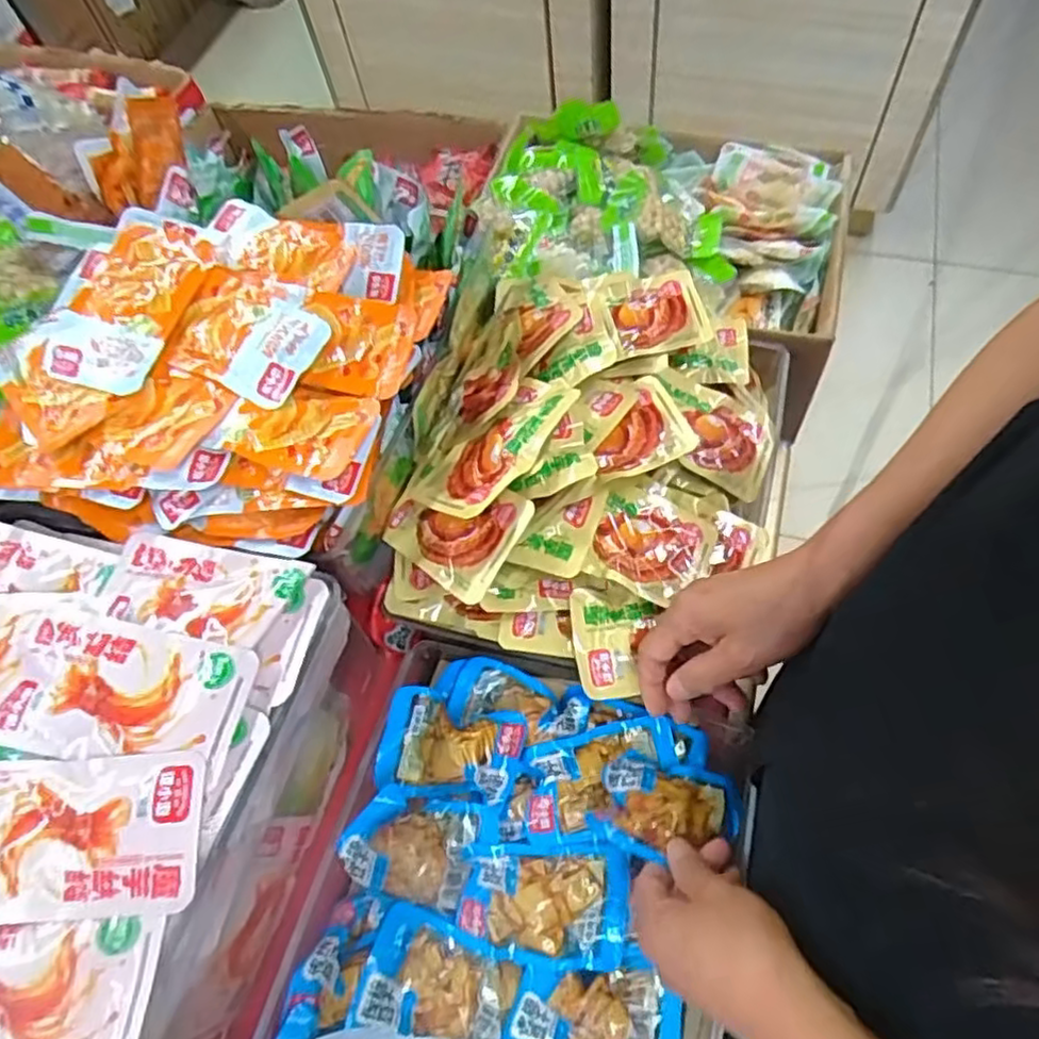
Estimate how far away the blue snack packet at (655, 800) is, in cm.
45.4
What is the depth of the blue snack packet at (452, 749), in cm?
47.4
